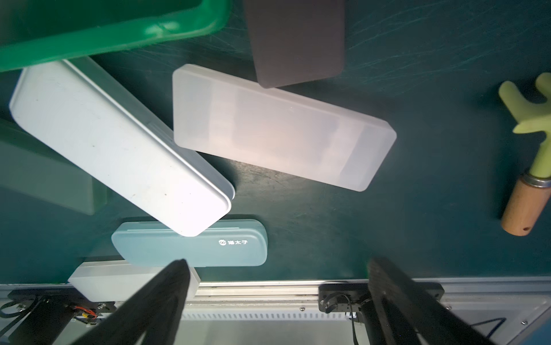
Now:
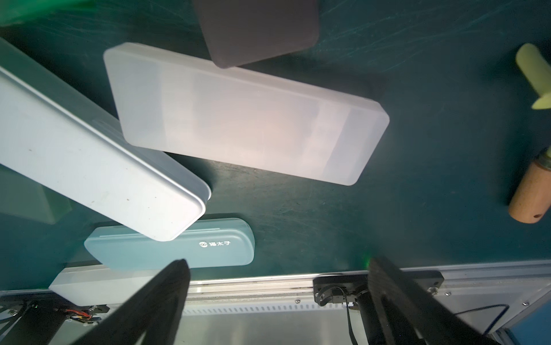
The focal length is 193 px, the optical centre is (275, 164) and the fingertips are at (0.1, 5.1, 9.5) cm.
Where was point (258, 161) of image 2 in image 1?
[283, 165]
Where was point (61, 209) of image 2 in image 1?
[100, 202]
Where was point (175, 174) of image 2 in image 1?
[209, 174]
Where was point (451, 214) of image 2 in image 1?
[449, 225]
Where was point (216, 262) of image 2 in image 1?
[231, 262]
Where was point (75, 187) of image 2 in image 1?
[122, 181]
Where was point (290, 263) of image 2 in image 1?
[298, 268]
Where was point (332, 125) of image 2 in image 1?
[348, 138]
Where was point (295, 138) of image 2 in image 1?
[315, 148]
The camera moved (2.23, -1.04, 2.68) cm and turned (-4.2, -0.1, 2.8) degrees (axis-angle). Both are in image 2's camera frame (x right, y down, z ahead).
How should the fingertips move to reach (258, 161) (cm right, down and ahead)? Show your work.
Match in image 1: (283, 165)
Lens distortion: small
With the camera's turn undone = (283, 165) rotated by (4.2, 0.1, -2.8) degrees = (283, 150)
Shift in x = 283 - 258 = 25 px
Pixels from centre = 283 - 275 = 8 px
Depth = (focal length × move right - pixels from centre × move ahead) / shift = (193 × 2.23 - 8 × 2.68) / 25 = (430.39 - 21.44) / 25 = 408.95 / 25 = 16.4 cm
Right of the camera = (x - centre x) × depth / focal length = (258 - 275) × 16.4 / 193 = -1.4 cm
Down from the camera = (y - centre y) × depth / focal length = (161 - 164) × 16.4 / 193 = -0.3 cm
Offset = (right, down, depth) - fingertips = (-1.4, -0.3, 16.4) - (0.1, 5.1, 9.5) = (-1.5, -5.4, 6.9) cm
Would closing now pinch that exact spot? no
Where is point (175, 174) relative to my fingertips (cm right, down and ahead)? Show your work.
Match in image 1: (209, 174)
Lens distortion: small
With the camera's turn undone = (209, 174) rotated by (4.2, 0.1, -2.8) degrees = (210, 163)
Shift in x = 210 - 175 = 35 px
Pixels from centre = 210 - 275 = -65 px
Depth = (focal length × move right - pixels from centre × move ahead) / shift = (193 × 2.23 - (-65) × 2.68) / 35 = (430.39 - (-174.2)) / 35 = 604.59 / 35 = 17.3 cm
Right of the camera = (x - centre x) × depth / focal length = (175 - 275) × 17.3 / 193 = -9.0 cm
Down from the camera = (y - centre y) × depth / focal length = (174 - 164) × 17.3 / 193 = 0.9 cm
Offset = (right, down, depth) - fingertips = (-9.0, 0.9, 17.3) - (0.1, 5.1, 9.5) = (-9.1, -4.2, 7.8) cm
Would closing now pinch that exact spot? no
